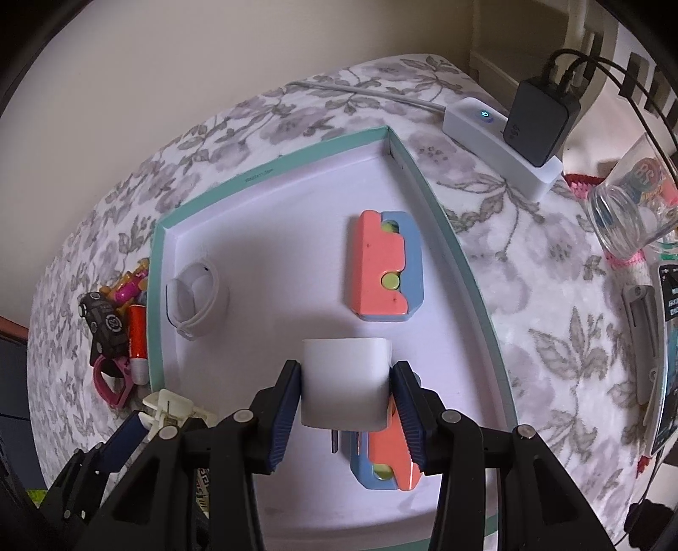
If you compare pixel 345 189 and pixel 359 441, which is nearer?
pixel 359 441

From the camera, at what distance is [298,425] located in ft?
0.506

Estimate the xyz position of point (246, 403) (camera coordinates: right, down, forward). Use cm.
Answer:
(-6.8, 7.4, 16.4)

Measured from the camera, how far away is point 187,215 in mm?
208

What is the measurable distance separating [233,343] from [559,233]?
27.6 centimetres

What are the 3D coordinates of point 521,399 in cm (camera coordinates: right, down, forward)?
(11.7, 6.6, 13.3)

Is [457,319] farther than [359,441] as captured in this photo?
Yes

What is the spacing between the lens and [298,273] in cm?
18.4

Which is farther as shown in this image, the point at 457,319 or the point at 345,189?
the point at 345,189

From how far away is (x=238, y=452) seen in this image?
6.0 centimetres

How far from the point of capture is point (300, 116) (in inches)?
9.62

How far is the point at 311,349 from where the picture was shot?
117mm

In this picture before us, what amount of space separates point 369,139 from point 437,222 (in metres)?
0.095

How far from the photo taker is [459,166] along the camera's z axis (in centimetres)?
18.9

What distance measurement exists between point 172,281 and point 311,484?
0.178 meters

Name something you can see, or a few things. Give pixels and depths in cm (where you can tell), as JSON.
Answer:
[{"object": "white block", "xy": [345, 383], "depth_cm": 11.0}, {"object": "clear jar", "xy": [631, 203]}, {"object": "white power strip", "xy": [501, 146], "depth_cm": 15.8}]

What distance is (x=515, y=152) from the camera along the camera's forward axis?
6.04 inches

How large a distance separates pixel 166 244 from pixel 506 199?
0.310 m
